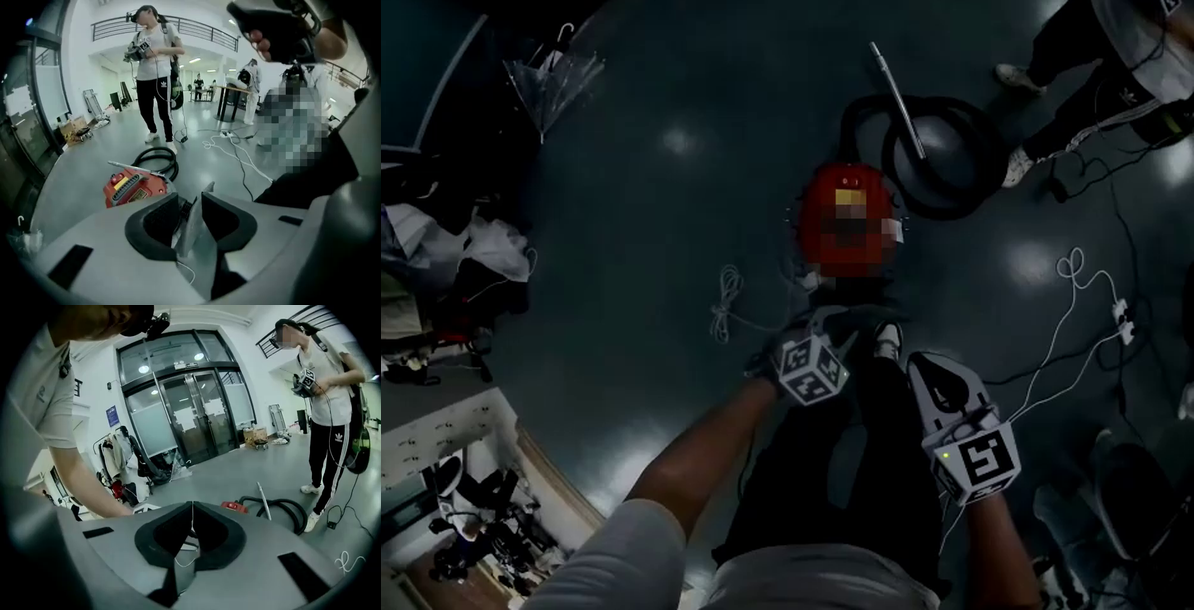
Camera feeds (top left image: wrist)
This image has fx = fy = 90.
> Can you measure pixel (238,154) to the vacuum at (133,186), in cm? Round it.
The vacuum at (133,186) lies at a distance from pixel (238,154) of about 117 cm.
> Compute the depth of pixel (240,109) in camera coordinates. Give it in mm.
Relative to the camera, pixel (240,109) sits at a depth of 3352 mm.
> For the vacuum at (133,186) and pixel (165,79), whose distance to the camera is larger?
Of the vacuum at (133,186) and pixel (165,79), the one with the larger depth is pixel (165,79).
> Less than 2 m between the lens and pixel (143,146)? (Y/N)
Y
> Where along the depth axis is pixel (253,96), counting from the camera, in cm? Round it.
In camera coordinates, pixel (253,96) has a depth of 156 cm.
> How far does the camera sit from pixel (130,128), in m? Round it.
Measured from the camera, pixel (130,128) is 1.59 m away.
